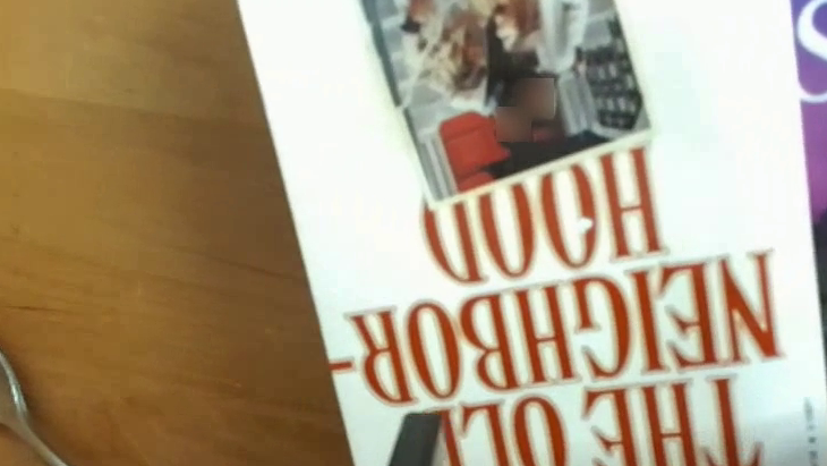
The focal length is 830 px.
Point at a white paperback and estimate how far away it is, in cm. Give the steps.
Location: (573, 307)
Edge pixels: (315, 304), (812, 256)
Apparent size = √((812 − 315)² + (304 − 256)²) = 499 px
Real size ≈ 10.5 cm
Depth = focal length × real size ÷ apparent size = 830 × 10.5 ÷ 499 = 17.5 cm
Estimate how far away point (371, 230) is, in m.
0.178
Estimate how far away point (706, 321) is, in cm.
16.8
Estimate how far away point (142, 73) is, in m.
0.234
